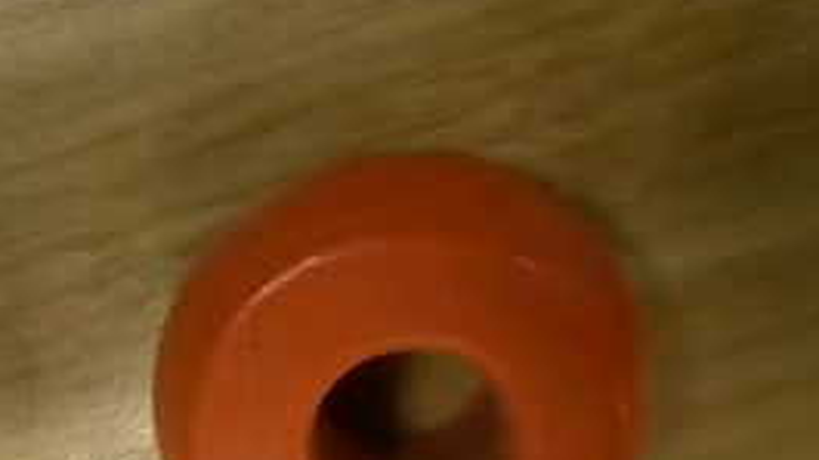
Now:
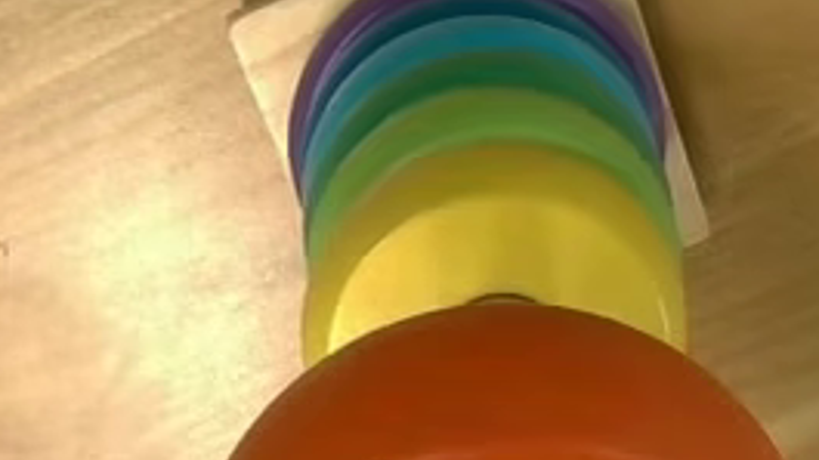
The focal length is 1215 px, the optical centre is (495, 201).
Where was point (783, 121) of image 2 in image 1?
out of view
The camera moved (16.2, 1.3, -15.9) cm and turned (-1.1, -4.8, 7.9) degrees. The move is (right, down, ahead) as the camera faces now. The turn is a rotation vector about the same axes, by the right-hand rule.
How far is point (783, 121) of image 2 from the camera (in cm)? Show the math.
Match in image 1: out of view, so can't triangulate
Depth by eye: about 28.8 cm
